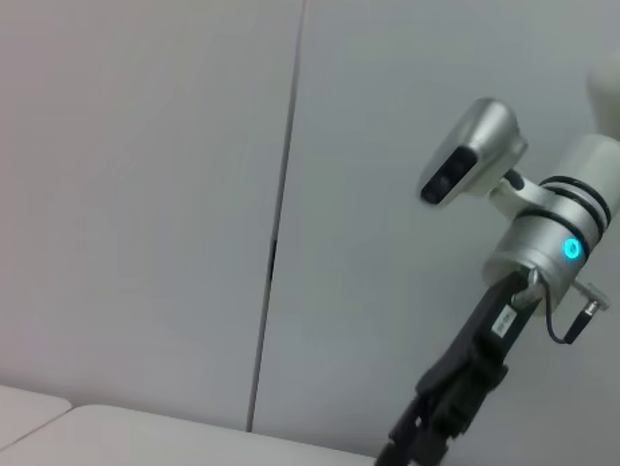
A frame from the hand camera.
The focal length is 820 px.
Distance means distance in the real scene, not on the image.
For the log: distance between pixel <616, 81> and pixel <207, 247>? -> The distance is about 418 mm.
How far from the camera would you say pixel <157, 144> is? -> The camera is 833 mm from pixel <157, 144>.
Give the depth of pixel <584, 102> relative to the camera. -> I'd estimate 749 mm.
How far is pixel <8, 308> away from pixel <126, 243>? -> About 152 mm, straight-line.
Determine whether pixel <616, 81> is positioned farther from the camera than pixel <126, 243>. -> no
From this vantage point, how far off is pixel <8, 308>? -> Roughly 884 mm from the viewpoint.
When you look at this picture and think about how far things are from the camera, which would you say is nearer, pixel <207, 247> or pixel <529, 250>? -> Pixel <529, 250> is closest.
